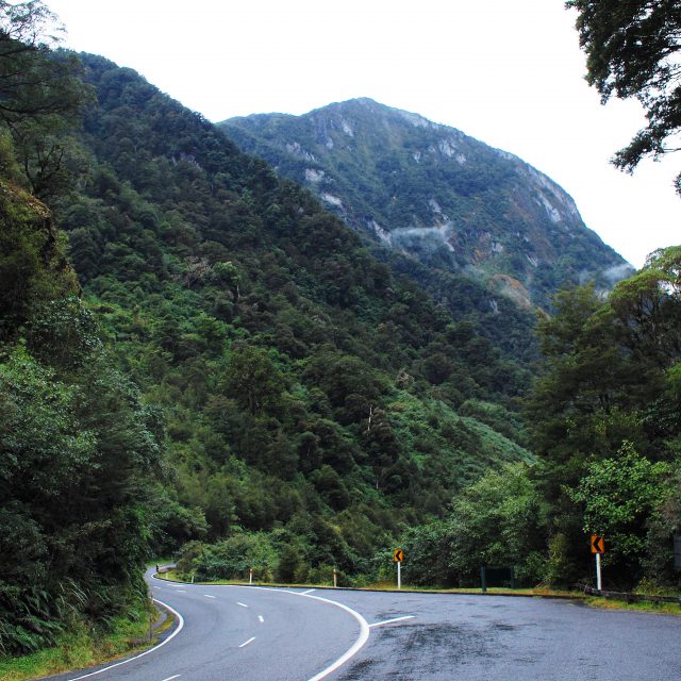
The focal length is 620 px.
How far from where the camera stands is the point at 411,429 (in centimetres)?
7669

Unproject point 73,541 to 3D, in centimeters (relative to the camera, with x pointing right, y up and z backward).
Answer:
(-586, -441, -1364)

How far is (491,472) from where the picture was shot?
28969mm

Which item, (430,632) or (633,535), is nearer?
(430,632)

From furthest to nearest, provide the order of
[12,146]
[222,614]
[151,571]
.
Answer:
[151,571] → [12,146] → [222,614]

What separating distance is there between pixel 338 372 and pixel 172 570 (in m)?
37.4

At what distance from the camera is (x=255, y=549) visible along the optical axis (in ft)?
143

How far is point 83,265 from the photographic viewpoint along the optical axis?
7988 centimetres

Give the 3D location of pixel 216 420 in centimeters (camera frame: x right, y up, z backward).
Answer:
(-1219, -790, -6097)

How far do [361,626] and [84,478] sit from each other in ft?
22.8

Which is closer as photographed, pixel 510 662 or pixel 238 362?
pixel 510 662

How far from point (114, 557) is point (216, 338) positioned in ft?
206

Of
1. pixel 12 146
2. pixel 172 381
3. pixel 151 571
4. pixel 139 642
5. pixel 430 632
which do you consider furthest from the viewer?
pixel 172 381

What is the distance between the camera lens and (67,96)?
82.3ft

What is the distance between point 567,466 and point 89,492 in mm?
12811

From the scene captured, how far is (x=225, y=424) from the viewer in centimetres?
6116

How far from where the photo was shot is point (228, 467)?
5688cm

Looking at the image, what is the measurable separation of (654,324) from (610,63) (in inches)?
553

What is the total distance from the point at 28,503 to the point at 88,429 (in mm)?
2236

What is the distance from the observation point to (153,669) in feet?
32.1

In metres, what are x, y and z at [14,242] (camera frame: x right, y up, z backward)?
(-9.97, 3.01, -18.95)

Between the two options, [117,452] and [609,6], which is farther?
[117,452]

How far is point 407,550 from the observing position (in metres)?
27.0
